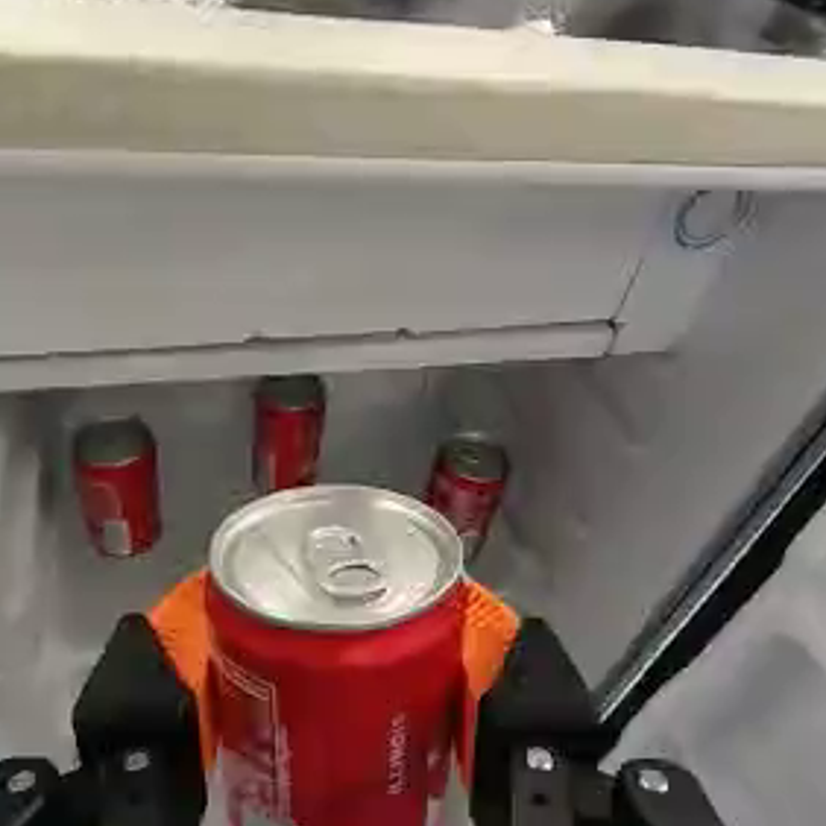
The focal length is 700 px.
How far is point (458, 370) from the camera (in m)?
0.69
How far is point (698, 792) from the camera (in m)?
0.12
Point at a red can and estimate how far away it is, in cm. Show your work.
Pixel: (470, 464)
Opposite edges: (428, 481), (500, 505)
Size in pixels = √((500 - 428)² + (505 - 481)²) = 76 px
True size ≈ 5.7 cm
Distance from the camera = focal length × true size / size in pixels = 700 × 5.7 / 76 = 52.5 cm
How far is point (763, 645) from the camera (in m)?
0.33
